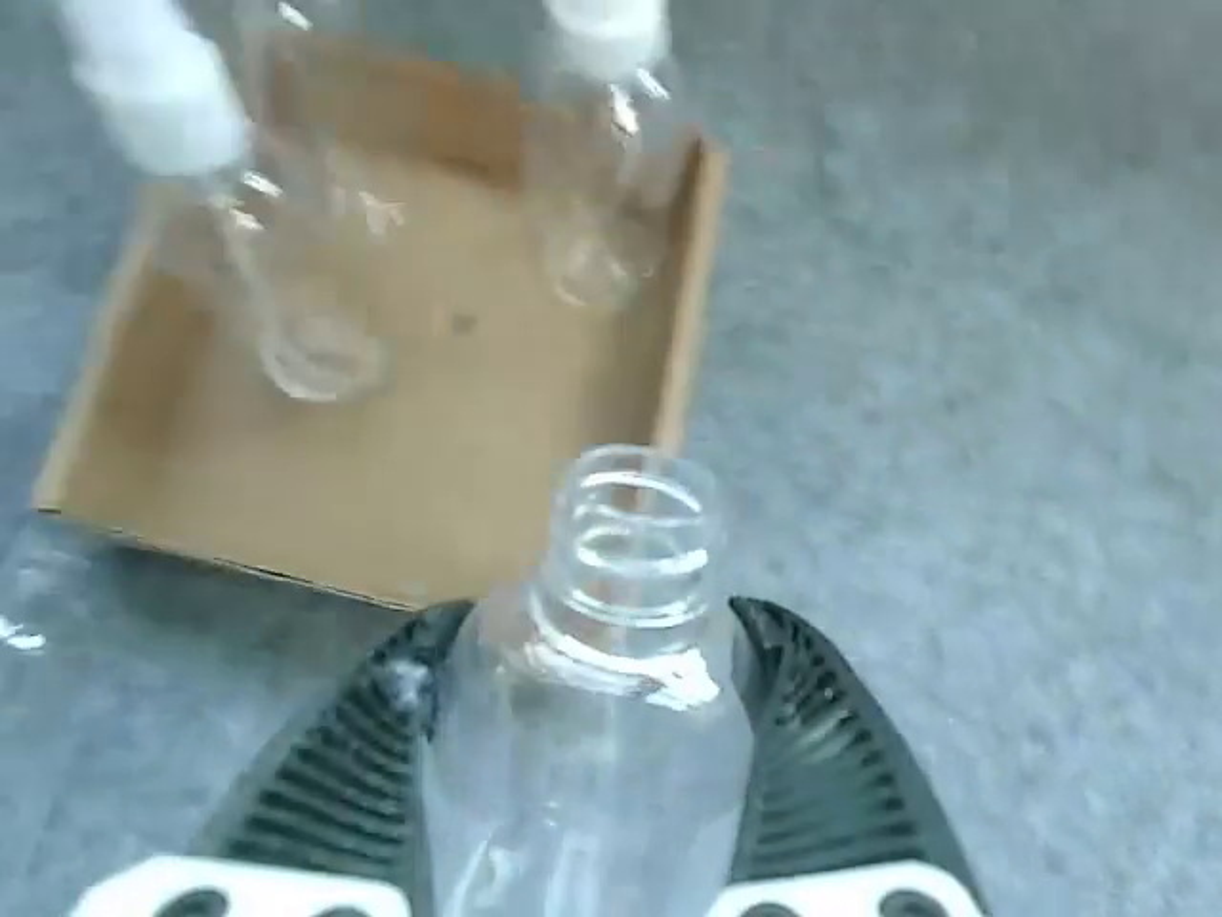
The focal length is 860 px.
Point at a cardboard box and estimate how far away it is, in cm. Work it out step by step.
Location: (405, 497)
Edges: (322, 587), (470, 77)
Span in pixels = sqrt((470 - 322)^2 + (587 - 77)^2) = 531 px
Actual span ≈ 15.7 cm
Distance from the camera = focal length * actual span / span in pixels = 860 * 15.7 / 531 = 25.4 cm
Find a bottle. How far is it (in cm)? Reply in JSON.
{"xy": [608, 128], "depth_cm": 20.5}
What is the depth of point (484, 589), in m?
0.259
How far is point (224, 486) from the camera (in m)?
0.260
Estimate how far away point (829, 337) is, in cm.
29.0
